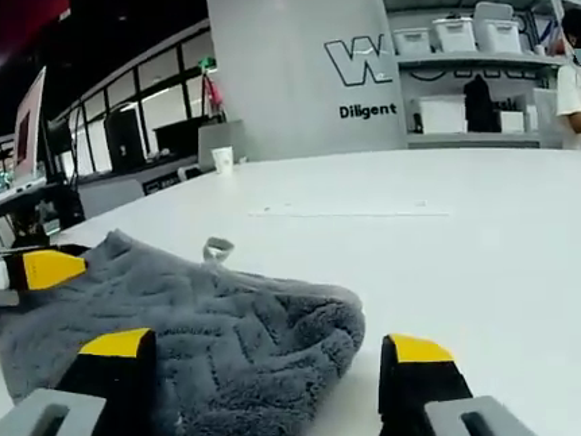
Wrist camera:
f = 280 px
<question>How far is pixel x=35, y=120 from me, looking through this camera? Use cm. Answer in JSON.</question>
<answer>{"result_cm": 37.8}</answer>
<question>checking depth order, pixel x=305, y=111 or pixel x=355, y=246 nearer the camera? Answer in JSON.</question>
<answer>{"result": "pixel x=355, y=246"}</answer>
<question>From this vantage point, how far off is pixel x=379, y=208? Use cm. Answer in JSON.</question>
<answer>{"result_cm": 36.9}</answer>
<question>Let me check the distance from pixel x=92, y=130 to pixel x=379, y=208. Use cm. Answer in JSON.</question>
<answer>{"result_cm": 601.8}</answer>
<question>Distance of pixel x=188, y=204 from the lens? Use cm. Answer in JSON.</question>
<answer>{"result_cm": 55.1}</answer>
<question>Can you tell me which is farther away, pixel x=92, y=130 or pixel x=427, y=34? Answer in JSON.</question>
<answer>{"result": "pixel x=92, y=130"}</answer>
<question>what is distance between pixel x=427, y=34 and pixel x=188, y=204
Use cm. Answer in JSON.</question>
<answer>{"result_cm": 203.4}</answer>
